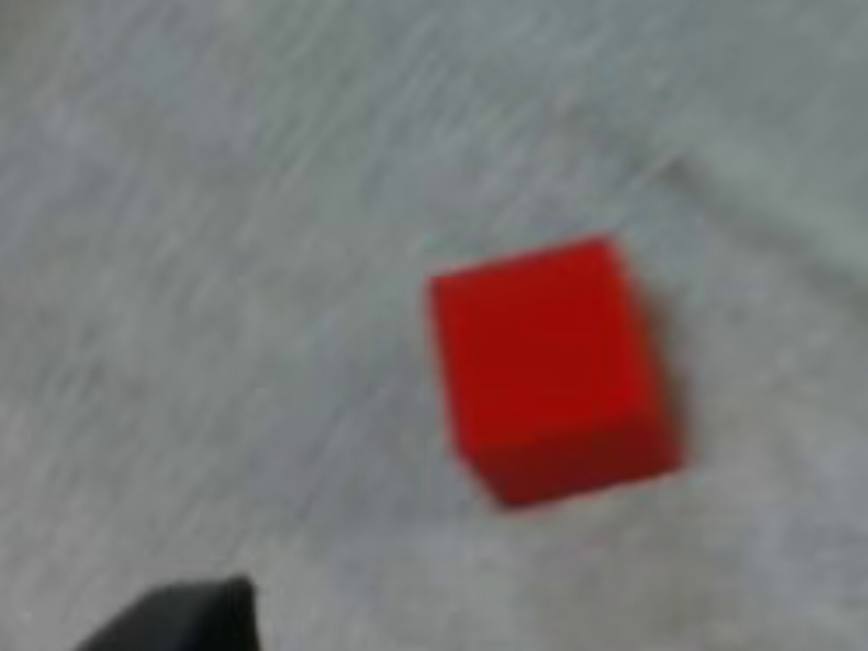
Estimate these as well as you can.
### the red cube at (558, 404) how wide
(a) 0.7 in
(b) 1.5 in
(b)

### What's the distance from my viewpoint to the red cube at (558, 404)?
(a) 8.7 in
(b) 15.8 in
(b)

